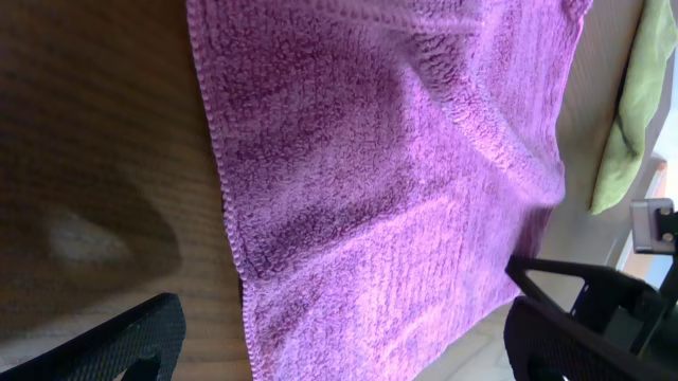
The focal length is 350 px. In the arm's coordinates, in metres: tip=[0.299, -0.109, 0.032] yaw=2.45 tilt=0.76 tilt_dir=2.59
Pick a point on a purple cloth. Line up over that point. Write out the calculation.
Purple cloth: at (382, 100)
Where the gripper would land: (259, 254)
Gap right in the image ≈ 0.062 m
Gap up in the image ≈ 0.050 m
Image right, in the arm's axes = (cos(yaw), sin(yaw)) = (cos(2.45), sin(2.45)) = (-0.770, 0.638)
Image up, in the arm's axes = (-sin(yaw), cos(yaw)) = (-0.638, -0.770)
Move = gap right × image right + gap up × image up = 0.062 × (-0.770, 0.638) + 0.050 × (-0.638, -0.770) = (-0.080, 0.001) m
New position = tip + move = (0.299, -0.109) + (-0.080, 0.001) = (0.219, -0.108) m
Length of the move = √((-0.080)² + 0.001²) = 0.080 m
Lined up before the move (within 0.02 m)? 0.080 ≥ 0.02, so no
